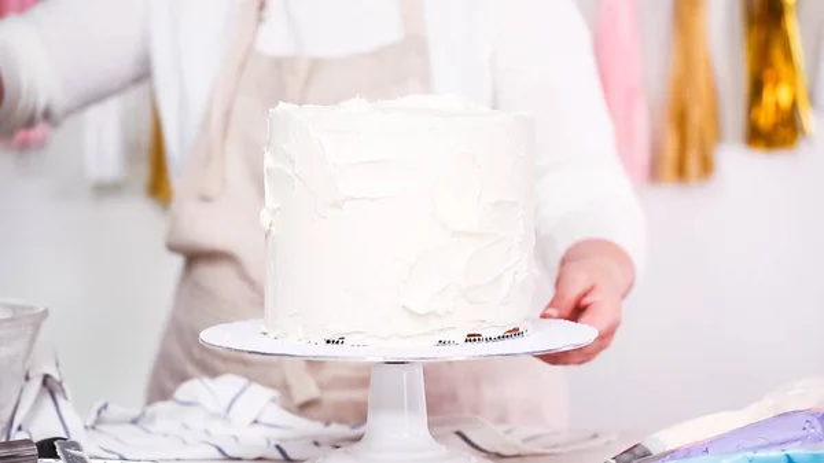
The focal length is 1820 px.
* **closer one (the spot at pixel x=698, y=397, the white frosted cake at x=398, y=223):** the white frosted cake at x=398, y=223
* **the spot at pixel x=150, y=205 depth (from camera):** 180.2 cm
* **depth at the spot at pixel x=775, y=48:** 174.0 cm
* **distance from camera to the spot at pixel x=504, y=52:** 174.1 cm
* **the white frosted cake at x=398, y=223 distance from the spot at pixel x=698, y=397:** 52.2 cm
